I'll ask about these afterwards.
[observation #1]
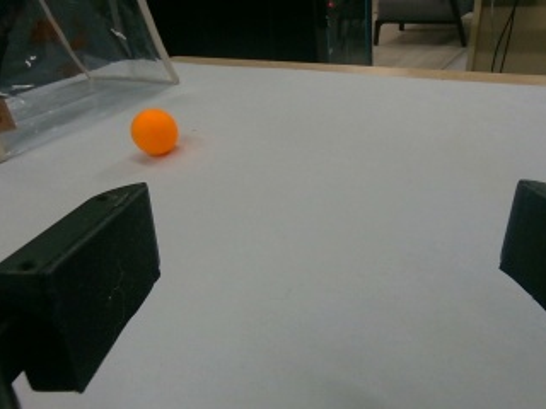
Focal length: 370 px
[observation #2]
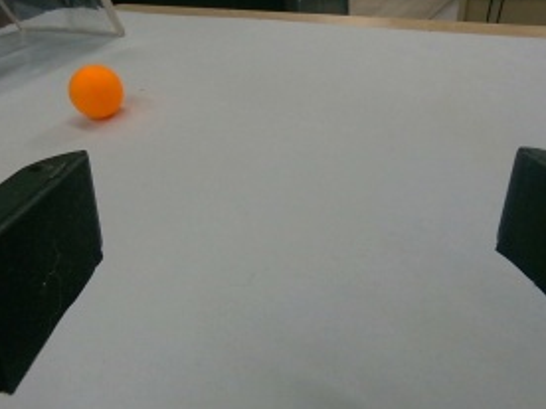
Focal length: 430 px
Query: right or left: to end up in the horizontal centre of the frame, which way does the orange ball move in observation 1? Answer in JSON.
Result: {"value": "right"}
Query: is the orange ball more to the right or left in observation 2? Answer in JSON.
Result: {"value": "left"}
